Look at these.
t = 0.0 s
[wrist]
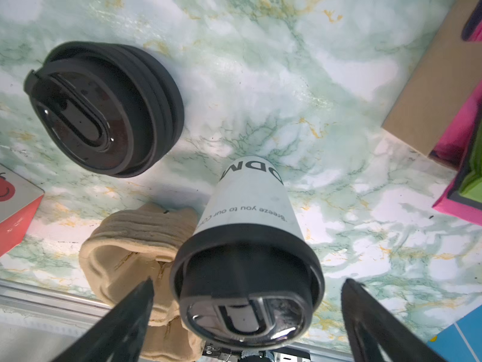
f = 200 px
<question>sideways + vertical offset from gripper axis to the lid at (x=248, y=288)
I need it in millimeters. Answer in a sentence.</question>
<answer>The horizontal and vertical correction to target the lid at (x=248, y=288) is 2 mm to the right and 12 mm up.</answer>
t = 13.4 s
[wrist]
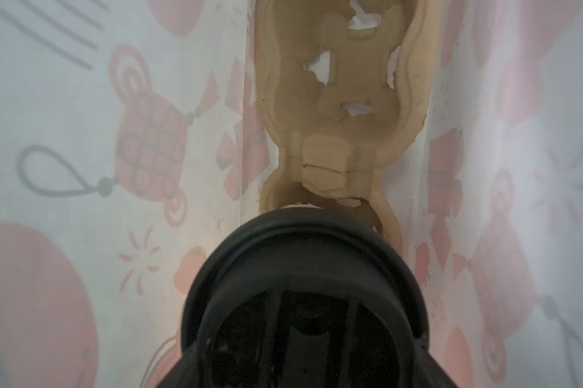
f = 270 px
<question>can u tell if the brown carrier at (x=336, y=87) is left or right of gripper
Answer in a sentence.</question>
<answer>For alignment with the brown carrier at (x=336, y=87), the direction of travel is right.</answer>
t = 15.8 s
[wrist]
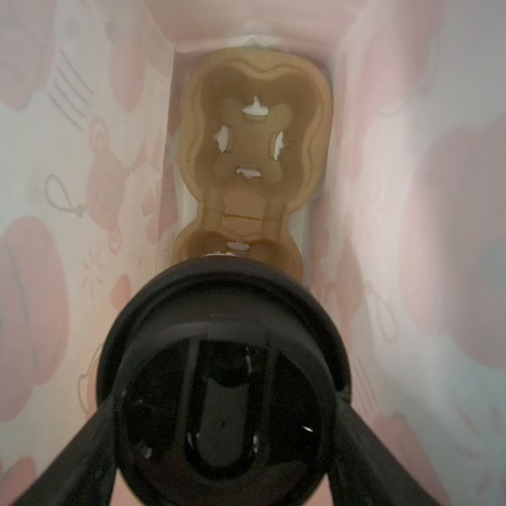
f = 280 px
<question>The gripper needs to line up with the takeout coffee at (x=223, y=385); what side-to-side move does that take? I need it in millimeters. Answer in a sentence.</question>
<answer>Seen from the wrist camera, the takeout coffee at (x=223, y=385) is offset from the fingertips by 2 mm to the right.</answer>
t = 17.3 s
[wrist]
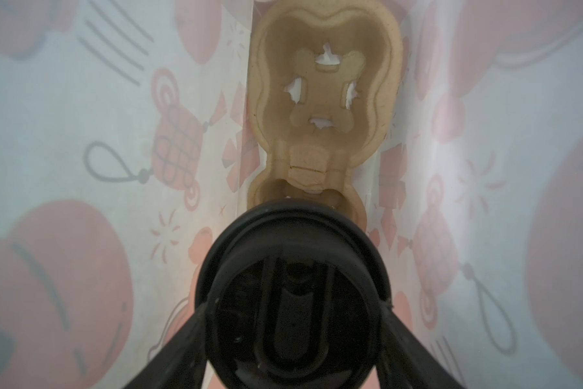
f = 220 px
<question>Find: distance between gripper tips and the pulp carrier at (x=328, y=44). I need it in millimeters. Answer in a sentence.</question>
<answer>The pulp carrier at (x=328, y=44) sits 177 mm from the gripper's fingertips.</answer>
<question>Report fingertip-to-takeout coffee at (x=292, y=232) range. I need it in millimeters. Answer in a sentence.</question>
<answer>Right now, the takeout coffee at (x=292, y=232) is 37 mm from the gripper tips.</answer>
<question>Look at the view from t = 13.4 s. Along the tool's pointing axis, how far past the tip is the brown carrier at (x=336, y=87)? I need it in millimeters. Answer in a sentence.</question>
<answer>The fingertips would come level with the brown carrier at (x=336, y=87) after a forward move of 135 mm.</answer>
